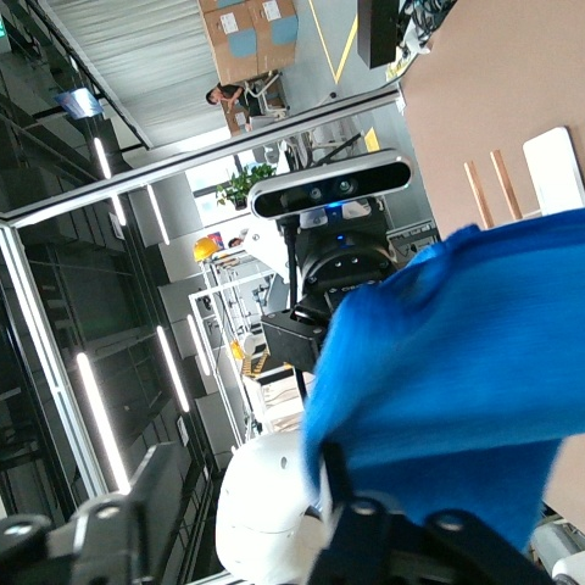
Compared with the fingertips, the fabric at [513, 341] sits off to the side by 8.8 centimeters right.
